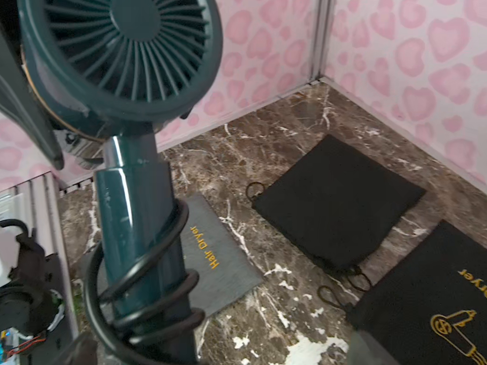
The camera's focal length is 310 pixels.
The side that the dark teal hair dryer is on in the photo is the left.
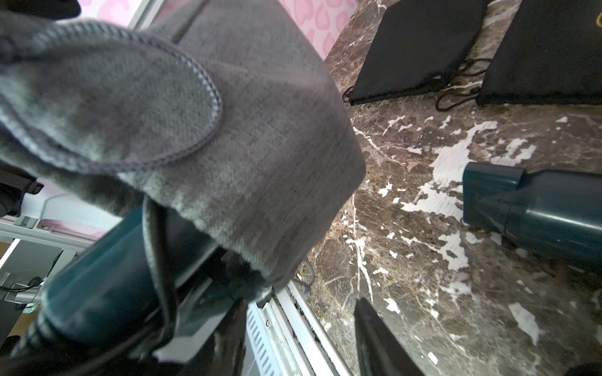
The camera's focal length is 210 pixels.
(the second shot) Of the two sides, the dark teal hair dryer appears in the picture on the right.
